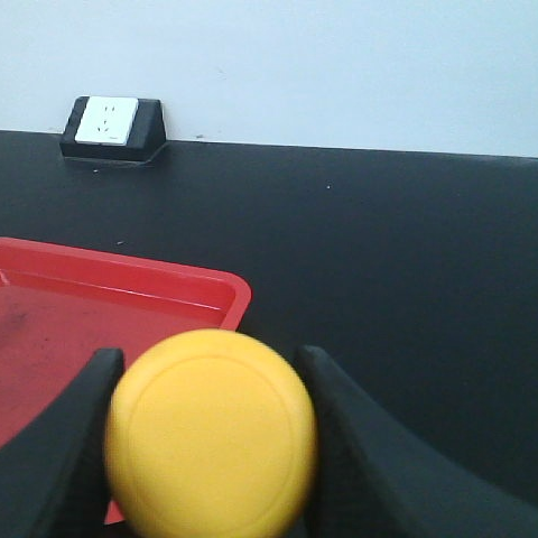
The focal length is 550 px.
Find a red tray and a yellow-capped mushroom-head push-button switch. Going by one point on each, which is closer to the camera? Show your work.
Red tray: at (37, 305), depth ~ 56.8 cm
Yellow-capped mushroom-head push-button switch: at (212, 437), depth ~ 8.5 cm
Compare the depths: 8.5 < 56.8
Answer: yellow-capped mushroom-head push-button switch
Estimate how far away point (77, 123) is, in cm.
88.6
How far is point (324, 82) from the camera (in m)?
0.79
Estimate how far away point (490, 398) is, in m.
0.43
